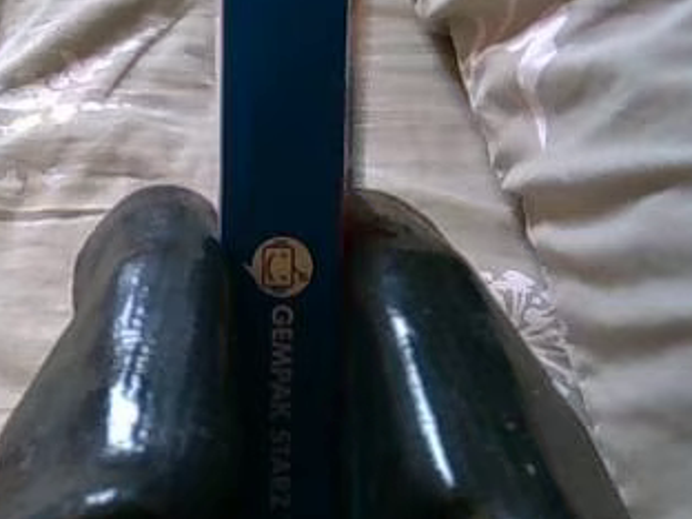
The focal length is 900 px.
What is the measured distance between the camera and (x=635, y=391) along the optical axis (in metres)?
0.273

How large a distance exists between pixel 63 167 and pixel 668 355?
0.253 metres

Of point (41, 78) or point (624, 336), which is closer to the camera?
point (624, 336)

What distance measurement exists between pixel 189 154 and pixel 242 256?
32.4cm

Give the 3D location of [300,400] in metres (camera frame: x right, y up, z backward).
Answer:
(-0.004, -0.012, -0.076)

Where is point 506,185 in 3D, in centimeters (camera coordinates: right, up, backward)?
(6.1, 2.8, -35.6)

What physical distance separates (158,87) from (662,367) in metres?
0.260

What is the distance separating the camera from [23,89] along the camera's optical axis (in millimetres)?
407

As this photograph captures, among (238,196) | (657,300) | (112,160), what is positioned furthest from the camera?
(112,160)

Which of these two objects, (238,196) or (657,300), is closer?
(238,196)

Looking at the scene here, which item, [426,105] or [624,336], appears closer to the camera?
[624,336]

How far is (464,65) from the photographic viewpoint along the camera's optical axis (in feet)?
1.333

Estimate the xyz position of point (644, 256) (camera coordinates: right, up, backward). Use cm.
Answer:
(8.9, 0.0, -28.0)

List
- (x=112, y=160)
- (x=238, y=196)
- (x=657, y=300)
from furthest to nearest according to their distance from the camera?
(x=112, y=160)
(x=657, y=300)
(x=238, y=196)

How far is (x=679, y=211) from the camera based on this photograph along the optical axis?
27.6 centimetres

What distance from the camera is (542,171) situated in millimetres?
329

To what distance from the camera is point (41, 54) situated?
1.387ft

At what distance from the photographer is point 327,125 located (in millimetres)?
73

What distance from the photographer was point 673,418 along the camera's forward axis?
0.258 metres

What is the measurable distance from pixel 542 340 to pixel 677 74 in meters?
0.097

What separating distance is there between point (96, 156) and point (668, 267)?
0.237 meters

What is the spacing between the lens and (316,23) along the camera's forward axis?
0.072 meters
